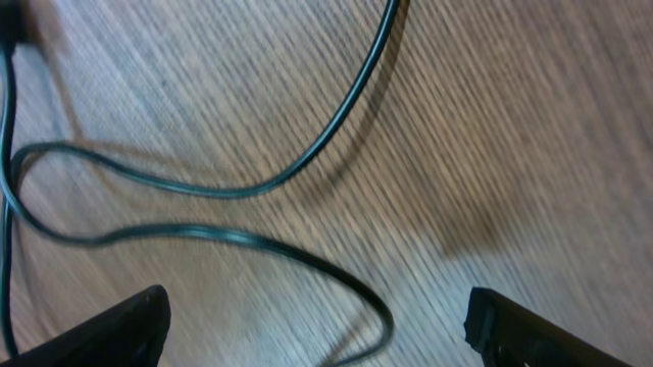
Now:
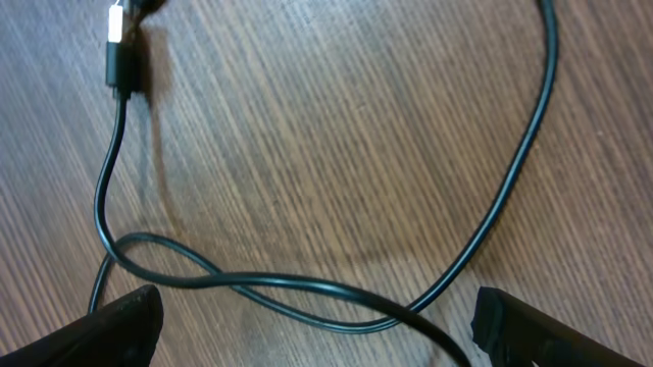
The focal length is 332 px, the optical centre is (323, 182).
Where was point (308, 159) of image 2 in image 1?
[187, 26]
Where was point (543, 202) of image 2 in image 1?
[439, 27]
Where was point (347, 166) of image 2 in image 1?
[229, 26]
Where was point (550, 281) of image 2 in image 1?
[457, 117]
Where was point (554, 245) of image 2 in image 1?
[456, 75]
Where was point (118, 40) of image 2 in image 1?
out of view
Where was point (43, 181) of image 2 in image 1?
out of view
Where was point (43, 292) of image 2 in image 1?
out of view
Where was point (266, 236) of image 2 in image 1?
[163, 123]
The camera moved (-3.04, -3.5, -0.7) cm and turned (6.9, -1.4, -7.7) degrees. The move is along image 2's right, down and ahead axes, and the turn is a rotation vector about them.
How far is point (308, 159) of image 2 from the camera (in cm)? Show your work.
Match in image 1: (187, 26)
Lens distortion: small
Without the rotation = (187, 26) rotated by (-6.9, 1.4, 7.7) degrees = (221, 58)
Shift in y = 58 - 159 = -101 px
Pixels from centre = 58 - 182 = -124 px
Depth = (focal length * move down - pixels from centre * move ahead) / shift = (332 * (-3.5) - (-124) * (-0.7)) / (-101) = (-1162 - 86.8) / (-101) = -1248.8 / (-101) = 12.4 cm
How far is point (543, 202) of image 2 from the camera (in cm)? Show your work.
Match in image 1: (439, 27)
Lens distortion: small
Without the rotation = (439, 27) rotated by (-6.9, 1.4, 7.7) degrees = (459, 89)
Shift in y = 89 - 202 = -113 px
Pixels from centre = 89 - 182 = -93 px
Depth = (focal length * move down - pixels from centre * move ahead) / shift = (332 * (-3.5) - (-93) * (-0.7)) / (-113) = (-1162 - 65.1) / (-113) = -1227.1 / (-113) = 10.9 cm
